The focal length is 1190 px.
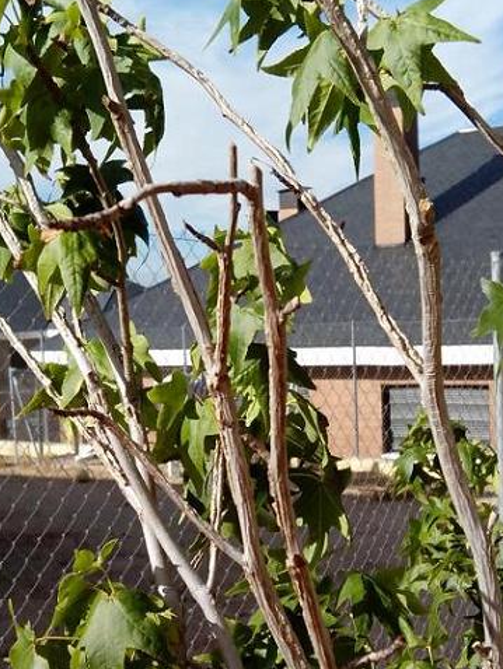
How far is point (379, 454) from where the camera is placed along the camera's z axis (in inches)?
667

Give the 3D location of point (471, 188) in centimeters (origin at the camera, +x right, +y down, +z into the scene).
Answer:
(373, -248, 2070)

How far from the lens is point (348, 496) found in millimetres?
14682

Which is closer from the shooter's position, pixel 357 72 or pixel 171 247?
pixel 357 72

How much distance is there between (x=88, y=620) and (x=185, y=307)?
55cm

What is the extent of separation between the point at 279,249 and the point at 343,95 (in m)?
0.55

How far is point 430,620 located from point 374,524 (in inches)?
420

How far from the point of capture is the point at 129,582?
9.12 meters

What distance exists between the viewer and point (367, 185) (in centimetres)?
2195

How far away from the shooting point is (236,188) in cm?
99

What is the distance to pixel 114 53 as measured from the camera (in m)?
1.88

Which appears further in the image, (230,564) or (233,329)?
(230,564)

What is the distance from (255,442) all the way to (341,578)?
112cm

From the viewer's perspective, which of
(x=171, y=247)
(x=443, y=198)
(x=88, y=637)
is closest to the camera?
(x=171, y=247)

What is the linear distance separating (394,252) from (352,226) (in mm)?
1960

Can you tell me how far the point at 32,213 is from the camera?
1.97 meters

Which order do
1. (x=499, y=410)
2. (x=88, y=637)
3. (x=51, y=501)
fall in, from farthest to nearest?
(x=51, y=501)
(x=499, y=410)
(x=88, y=637)

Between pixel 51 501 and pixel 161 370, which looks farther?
pixel 51 501

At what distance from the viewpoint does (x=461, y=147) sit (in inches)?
882

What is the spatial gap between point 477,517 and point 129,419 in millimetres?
766

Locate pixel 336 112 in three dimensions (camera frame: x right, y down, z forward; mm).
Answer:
(102, -267, 1465)

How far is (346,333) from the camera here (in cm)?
1780

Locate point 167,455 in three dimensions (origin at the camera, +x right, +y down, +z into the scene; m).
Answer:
(-0.13, 0.19, 1.89)
